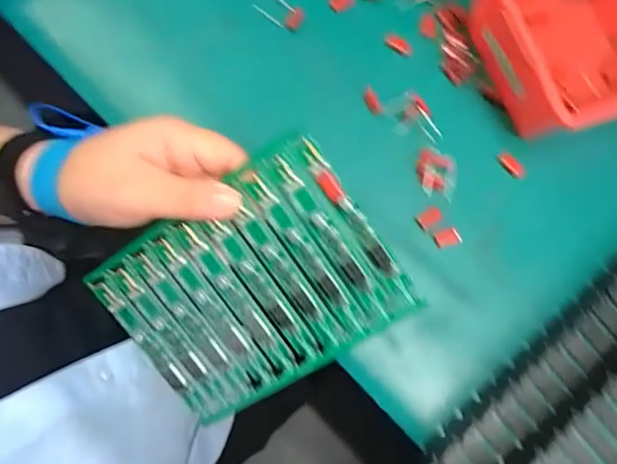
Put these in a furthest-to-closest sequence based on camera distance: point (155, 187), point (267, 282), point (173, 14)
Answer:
point (173, 14)
point (267, 282)
point (155, 187)

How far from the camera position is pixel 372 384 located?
0.30 meters

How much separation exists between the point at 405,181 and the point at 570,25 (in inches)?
6.82

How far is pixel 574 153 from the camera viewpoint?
1.088ft

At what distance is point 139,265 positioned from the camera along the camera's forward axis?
0.918ft

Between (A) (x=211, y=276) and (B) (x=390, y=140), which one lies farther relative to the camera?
(B) (x=390, y=140)

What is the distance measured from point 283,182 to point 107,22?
22.3cm

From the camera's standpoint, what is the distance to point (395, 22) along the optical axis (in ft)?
1.11

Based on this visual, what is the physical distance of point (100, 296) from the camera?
0.946 ft

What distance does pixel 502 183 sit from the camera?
1.062ft

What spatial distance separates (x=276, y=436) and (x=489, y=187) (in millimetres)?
761

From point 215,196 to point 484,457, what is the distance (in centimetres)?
22.4

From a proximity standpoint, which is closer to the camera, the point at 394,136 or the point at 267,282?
the point at 267,282

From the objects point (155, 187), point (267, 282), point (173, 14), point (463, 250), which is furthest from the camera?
point (173, 14)

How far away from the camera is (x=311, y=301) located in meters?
0.27

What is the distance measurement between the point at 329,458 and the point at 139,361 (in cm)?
69.4

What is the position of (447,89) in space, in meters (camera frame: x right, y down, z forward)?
(0.097, -0.099, 0.332)

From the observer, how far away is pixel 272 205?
0.855ft

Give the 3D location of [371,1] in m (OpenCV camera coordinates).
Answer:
(0.045, -0.165, 0.340)

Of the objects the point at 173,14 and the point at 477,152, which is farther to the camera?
the point at 173,14

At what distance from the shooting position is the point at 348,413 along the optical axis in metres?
0.91

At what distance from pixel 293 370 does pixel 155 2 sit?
0.29 metres

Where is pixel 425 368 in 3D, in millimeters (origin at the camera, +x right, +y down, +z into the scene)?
(73, 85, 299)
